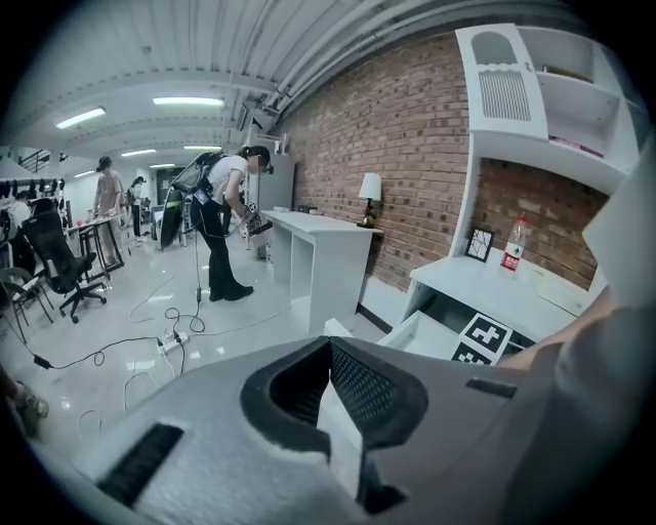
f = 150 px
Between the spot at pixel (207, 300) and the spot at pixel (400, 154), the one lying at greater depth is the spot at pixel (207, 300).
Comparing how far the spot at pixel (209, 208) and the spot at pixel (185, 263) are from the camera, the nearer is the spot at pixel (209, 208).
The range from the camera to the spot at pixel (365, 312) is 1.34 m.
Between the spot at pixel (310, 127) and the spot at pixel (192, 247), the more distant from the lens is the spot at pixel (192, 247).
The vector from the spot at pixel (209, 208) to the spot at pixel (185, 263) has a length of 1.57 m.
